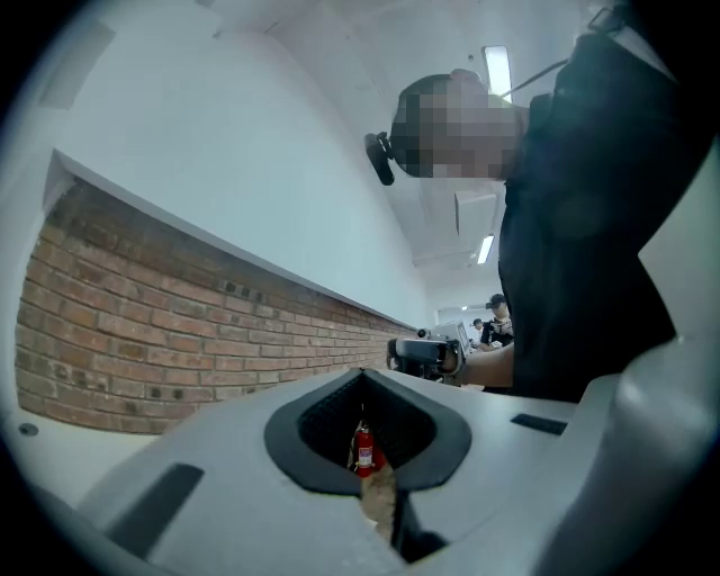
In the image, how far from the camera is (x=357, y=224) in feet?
4.462

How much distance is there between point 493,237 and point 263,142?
3.535 meters

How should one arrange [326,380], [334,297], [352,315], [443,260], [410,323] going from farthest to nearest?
[443,260] → [410,323] → [352,315] → [334,297] → [326,380]

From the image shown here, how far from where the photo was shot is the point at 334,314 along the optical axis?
3.833ft

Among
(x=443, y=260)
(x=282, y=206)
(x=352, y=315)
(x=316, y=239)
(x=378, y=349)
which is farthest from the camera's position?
(x=443, y=260)

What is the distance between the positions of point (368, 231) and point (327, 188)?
629 mm

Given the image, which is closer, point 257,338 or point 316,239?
point 257,338

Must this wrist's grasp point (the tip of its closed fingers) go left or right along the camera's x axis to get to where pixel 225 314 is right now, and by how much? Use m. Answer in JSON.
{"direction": "left", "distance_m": 0.523}

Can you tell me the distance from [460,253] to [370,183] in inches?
105.73

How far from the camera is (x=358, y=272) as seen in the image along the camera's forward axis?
1.254 metres

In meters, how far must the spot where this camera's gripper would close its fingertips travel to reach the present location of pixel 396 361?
0.148

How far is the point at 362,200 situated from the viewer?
5.073 feet

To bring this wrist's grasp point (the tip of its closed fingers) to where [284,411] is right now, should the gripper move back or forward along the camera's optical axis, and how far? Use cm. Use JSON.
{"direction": "back", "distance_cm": 5.3}

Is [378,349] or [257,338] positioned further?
[378,349]

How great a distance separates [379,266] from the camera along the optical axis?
5.563 feet

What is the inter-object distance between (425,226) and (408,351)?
3.227 meters

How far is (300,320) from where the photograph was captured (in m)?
0.892

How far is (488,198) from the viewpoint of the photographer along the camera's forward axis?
179.8cm

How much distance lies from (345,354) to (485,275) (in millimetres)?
4703

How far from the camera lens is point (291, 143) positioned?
2.421 ft

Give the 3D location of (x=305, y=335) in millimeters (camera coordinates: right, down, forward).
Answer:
(-307, 286, 904)

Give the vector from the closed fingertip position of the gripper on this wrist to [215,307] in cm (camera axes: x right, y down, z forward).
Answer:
(-54.3, 3.2, 40.4)

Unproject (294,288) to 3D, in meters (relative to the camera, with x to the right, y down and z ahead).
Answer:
(-0.355, 0.021, 0.875)

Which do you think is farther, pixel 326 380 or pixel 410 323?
pixel 410 323

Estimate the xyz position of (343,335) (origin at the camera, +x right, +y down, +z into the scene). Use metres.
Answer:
(-0.125, 0.383, 1.236)

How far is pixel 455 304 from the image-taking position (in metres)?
4.543

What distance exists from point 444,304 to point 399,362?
508.5 cm
